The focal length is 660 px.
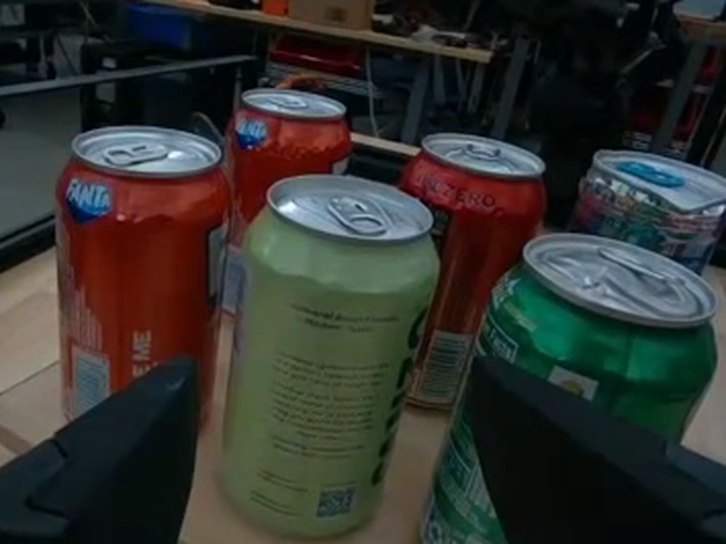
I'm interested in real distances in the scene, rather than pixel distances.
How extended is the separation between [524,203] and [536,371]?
0.397 ft

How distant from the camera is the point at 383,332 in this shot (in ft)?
0.677

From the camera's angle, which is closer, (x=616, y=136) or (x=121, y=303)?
(x=121, y=303)

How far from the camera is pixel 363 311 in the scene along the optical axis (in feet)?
0.658

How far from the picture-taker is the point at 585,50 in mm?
650

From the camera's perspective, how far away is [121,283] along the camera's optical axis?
0.226 metres

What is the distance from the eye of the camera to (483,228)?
288 millimetres

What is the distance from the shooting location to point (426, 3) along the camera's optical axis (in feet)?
1.983

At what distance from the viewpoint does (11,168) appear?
2.689 m

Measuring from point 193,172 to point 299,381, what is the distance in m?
0.082

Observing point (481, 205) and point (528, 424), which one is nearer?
point (528, 424)

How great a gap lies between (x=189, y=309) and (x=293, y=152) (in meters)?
0.112

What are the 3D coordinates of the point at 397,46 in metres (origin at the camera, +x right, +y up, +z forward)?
(0.120, 0.847, 2.517)

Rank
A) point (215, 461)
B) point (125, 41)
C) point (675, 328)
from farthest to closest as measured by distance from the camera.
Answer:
point (125, 41), point (215, 461), point (675, 328)

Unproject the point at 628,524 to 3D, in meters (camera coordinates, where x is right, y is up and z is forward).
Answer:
(0.026, -0.025, 0.070)

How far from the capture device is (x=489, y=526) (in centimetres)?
21.6

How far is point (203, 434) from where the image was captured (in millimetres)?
279

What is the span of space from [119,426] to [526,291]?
0.142 metres

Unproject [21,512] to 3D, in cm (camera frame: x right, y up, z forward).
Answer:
(-3.0, -2.1, 5.5)

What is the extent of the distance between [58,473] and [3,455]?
0.892ft

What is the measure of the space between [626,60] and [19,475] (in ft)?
2.288

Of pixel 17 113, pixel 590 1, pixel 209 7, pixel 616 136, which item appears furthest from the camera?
pixel 17 113

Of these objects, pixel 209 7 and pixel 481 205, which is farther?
pixel 209 7
